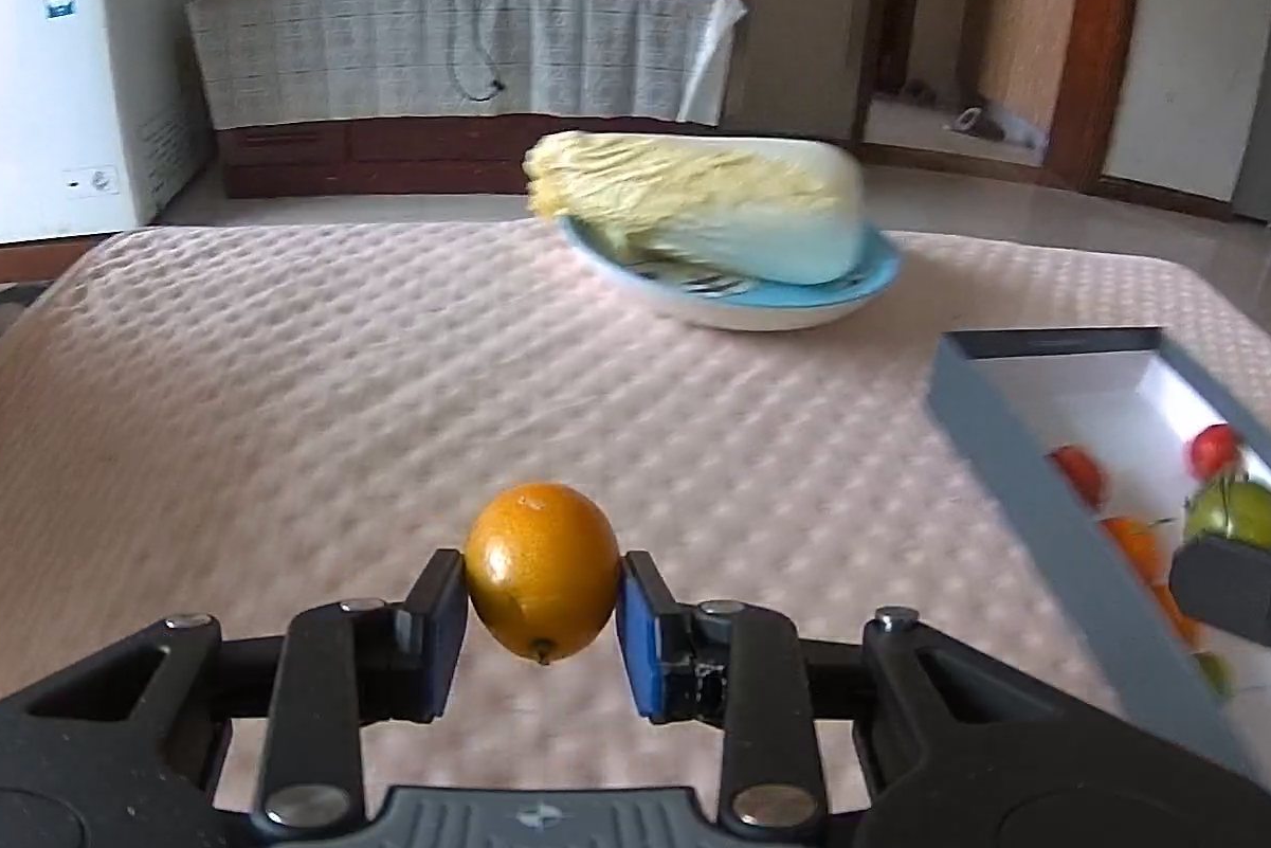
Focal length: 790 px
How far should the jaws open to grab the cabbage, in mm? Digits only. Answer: 68
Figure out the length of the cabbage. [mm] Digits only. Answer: 195
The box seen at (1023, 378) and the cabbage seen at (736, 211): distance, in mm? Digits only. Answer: 182
